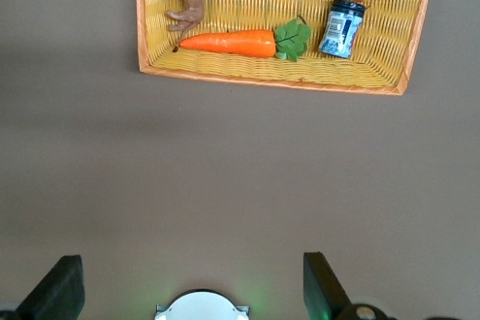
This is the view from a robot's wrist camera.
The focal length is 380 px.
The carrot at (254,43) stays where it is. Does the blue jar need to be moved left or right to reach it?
left
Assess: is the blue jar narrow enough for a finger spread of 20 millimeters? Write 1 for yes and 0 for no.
0
